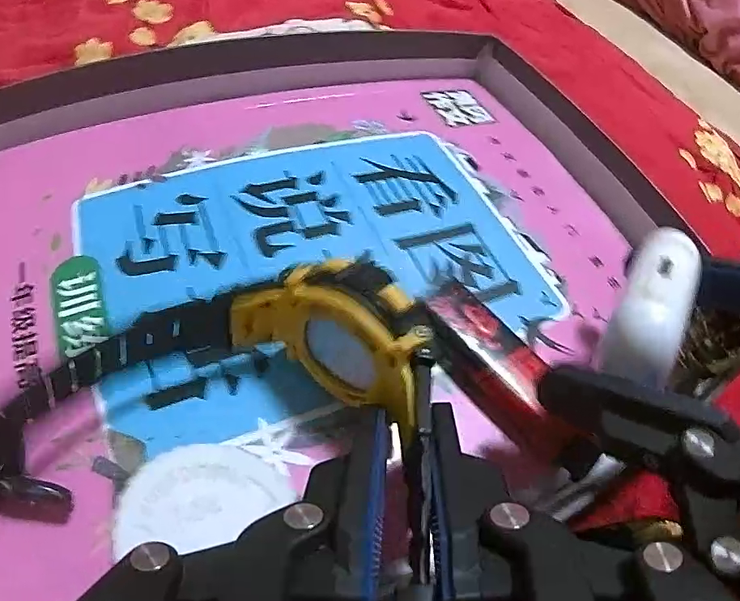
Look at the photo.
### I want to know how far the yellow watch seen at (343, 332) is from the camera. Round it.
13 cm

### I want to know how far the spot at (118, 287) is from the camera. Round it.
15 cm

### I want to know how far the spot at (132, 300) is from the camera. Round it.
15 cm

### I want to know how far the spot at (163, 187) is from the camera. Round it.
18 cm

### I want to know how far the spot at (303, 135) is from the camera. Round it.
22 cm

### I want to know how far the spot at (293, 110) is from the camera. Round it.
23 cm

